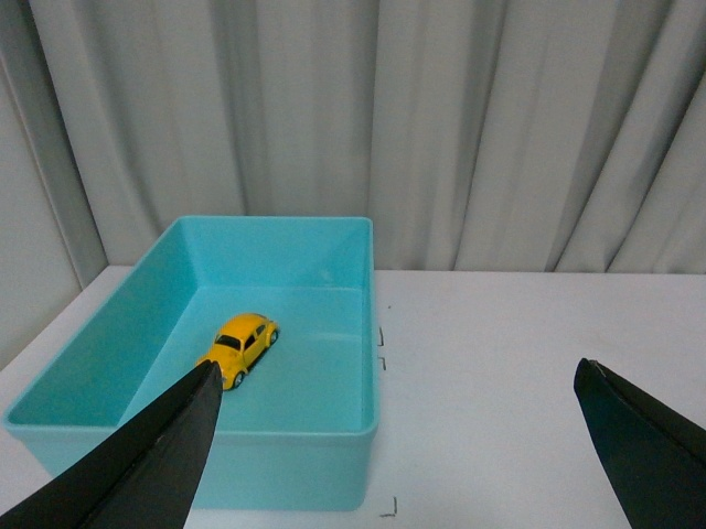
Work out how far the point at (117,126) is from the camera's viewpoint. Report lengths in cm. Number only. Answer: 49.1
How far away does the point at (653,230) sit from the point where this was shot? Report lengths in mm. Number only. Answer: 553
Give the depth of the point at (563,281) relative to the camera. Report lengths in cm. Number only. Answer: 61.9
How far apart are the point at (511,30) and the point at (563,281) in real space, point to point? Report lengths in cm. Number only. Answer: 34.6
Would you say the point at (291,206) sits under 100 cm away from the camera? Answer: Yep.
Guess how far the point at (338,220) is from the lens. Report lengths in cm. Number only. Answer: 49.5
